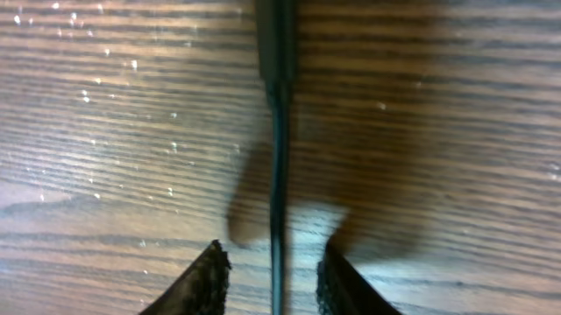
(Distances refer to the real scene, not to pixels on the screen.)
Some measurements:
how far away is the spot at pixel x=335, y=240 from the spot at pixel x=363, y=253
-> 0.4 inches
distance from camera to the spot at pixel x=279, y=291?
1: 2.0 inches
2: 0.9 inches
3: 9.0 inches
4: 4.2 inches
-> 4
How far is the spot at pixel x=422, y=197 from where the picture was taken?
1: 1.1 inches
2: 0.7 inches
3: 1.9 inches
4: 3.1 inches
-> 4
